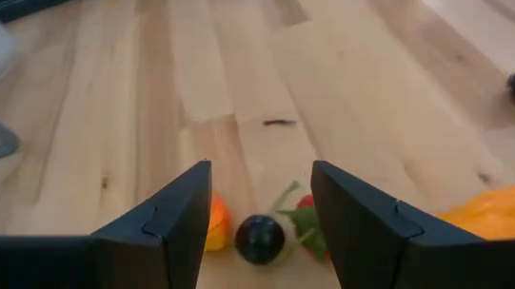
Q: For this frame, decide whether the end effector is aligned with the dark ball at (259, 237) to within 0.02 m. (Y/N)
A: N
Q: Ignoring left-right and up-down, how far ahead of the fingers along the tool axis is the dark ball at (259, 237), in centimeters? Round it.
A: Still 2 cm.
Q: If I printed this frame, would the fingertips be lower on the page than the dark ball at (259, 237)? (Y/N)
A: N.
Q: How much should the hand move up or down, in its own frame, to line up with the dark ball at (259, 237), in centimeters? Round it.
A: It's 5 cm down.
